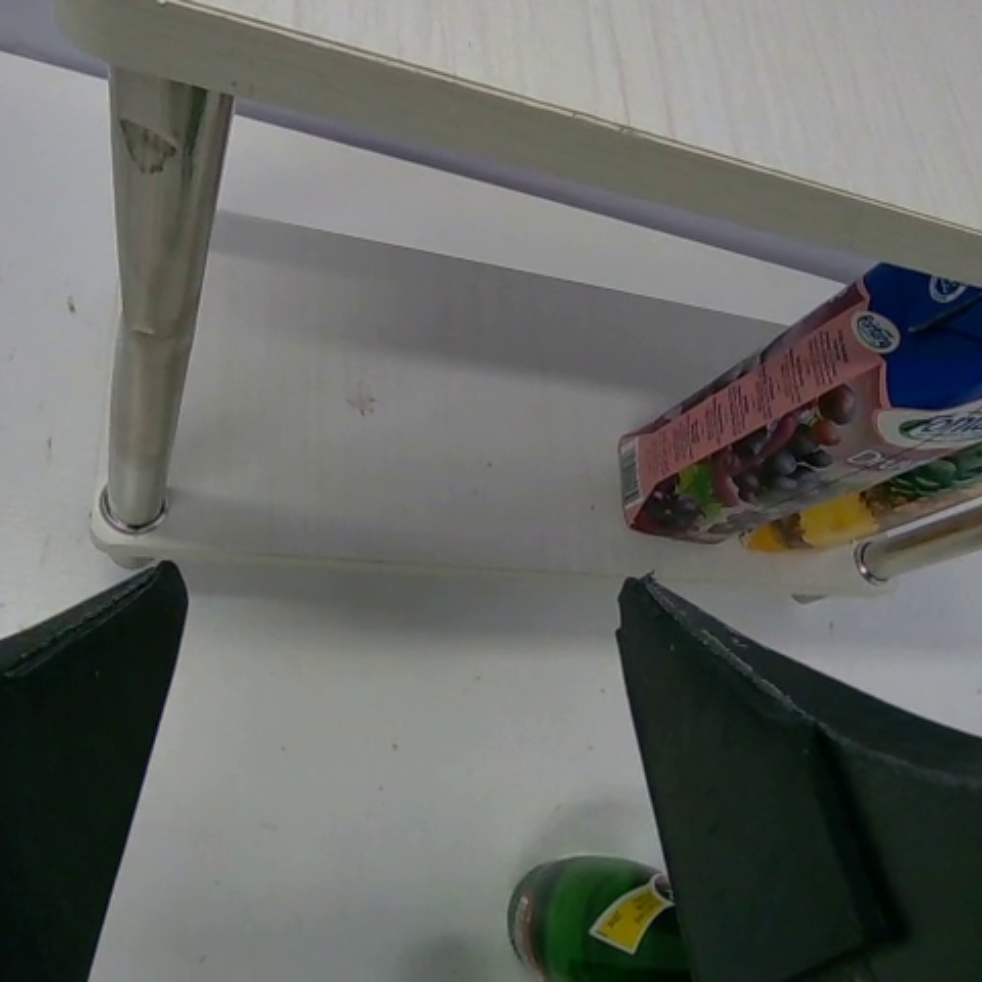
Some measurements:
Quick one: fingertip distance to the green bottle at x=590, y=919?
28.0 centimetres in a straight line.
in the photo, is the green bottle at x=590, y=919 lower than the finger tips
Yes.
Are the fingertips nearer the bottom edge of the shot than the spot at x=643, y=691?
No.
